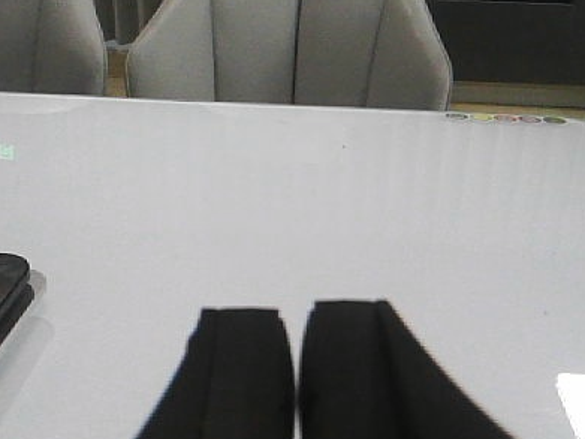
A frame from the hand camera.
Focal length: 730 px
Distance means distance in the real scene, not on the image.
Distance (the spot at pixel (557, 424), the spot at pixel (109, 372)): 24.6 cm.
the spot at pixel (109, 372) observed depth: 42.8 cm.
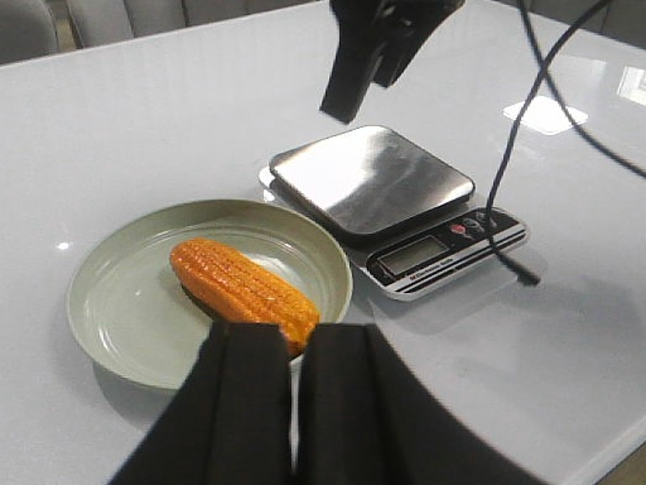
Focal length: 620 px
Distance (the spot at pixel (80, 8), the spot at pixel (265, 153)): 58.1 cm.
the spot at pixel (265, 153) observed depth: 63.5 cm.
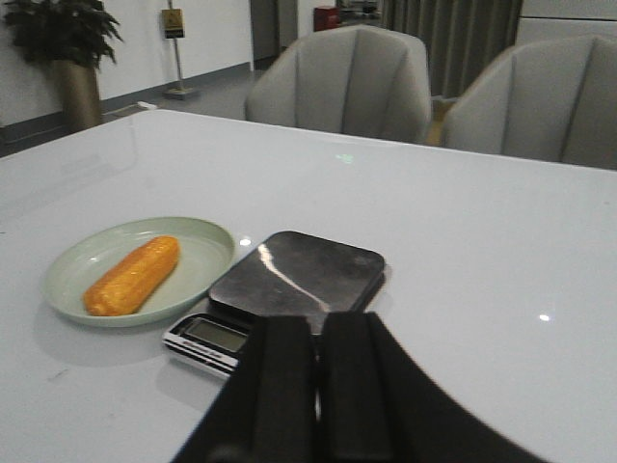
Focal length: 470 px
Distance (the spot at pixel (166, 337), the spot at pixel (570, 52)): 100.9 cm.
the spot at pixel (570, 52) observed depth: 100.8 cm.
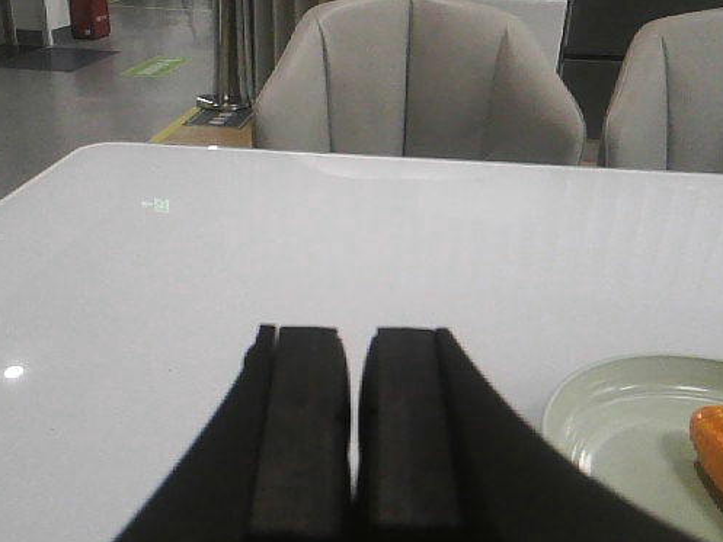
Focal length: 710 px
Distance (the spot at pixel (544, 475), the spot at pixel (160, 353)): 42.2 cm.
the spot at pixel (716, 455) observed depth: 35.2 cm.
